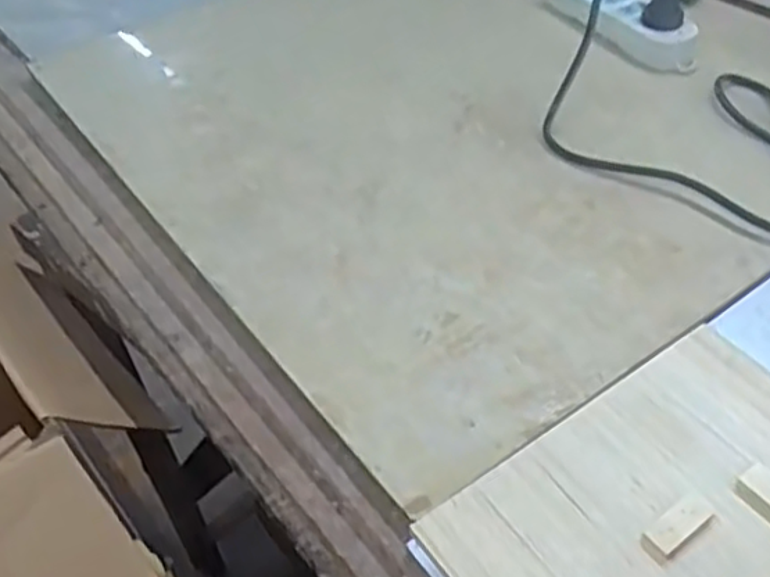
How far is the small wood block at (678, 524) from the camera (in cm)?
39.3
